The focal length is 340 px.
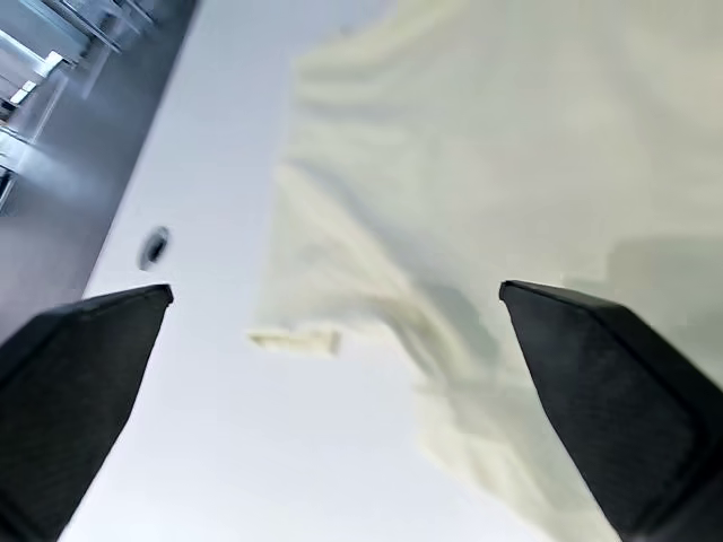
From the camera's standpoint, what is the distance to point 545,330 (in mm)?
79

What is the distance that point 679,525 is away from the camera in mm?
44

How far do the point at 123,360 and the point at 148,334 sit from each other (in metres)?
0.01

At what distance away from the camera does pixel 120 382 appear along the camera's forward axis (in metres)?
0.08

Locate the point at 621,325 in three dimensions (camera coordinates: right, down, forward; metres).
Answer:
(0.046, 0.007, 0.061)

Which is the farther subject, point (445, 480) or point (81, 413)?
point (445, 480)

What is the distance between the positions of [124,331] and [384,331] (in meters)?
0.17

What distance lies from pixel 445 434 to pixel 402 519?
0.05m

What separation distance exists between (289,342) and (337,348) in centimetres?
5.0

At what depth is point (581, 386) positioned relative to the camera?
0.07m

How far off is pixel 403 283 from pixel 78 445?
0.646ft

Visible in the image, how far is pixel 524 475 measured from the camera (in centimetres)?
16.0

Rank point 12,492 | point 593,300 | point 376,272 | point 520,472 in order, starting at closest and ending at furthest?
point 12,492 < point 593,300 < point 520,472 < point 376,272

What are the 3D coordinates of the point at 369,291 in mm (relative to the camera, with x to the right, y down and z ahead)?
(7, 4, 253)

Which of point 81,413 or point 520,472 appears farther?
point 520,472

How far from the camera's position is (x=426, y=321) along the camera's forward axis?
21.8 cm

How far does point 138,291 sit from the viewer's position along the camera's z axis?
87 millimetres

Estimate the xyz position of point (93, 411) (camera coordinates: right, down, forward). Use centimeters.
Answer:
(-5.2, 2.5, 6.7)

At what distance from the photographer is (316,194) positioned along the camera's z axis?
1.111 feet

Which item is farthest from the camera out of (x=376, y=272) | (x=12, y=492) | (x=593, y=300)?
(x=376, y=272)

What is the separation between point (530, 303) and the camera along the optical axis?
86mm

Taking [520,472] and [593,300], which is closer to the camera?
[593,300]

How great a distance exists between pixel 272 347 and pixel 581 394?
24.9cm
